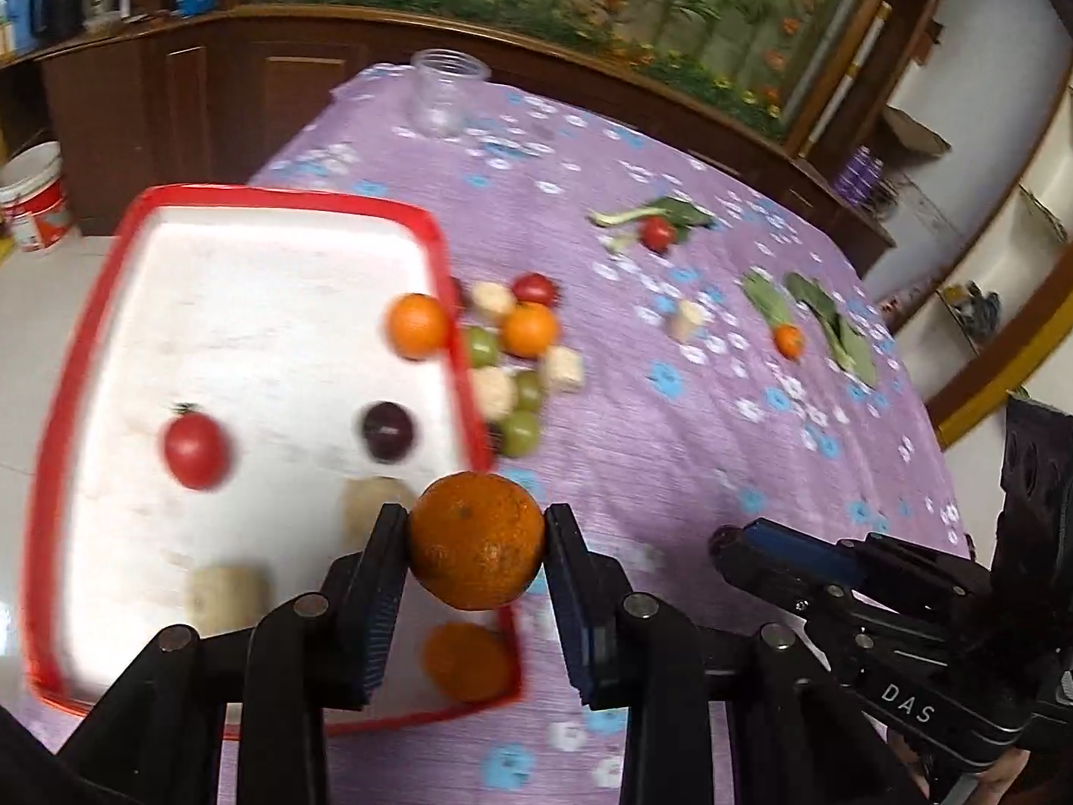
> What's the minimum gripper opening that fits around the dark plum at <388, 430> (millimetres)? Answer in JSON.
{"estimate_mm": 25}
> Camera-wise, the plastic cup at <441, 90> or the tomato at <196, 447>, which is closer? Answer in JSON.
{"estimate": "tomato"}
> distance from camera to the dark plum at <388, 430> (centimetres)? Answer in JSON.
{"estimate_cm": 21.0}
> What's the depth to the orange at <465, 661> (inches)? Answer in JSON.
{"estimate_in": 6.1}
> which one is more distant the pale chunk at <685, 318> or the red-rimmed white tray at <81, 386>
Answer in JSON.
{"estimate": "pale chunk"}
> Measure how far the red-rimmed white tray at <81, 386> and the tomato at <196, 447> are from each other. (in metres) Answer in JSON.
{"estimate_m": 0.083}
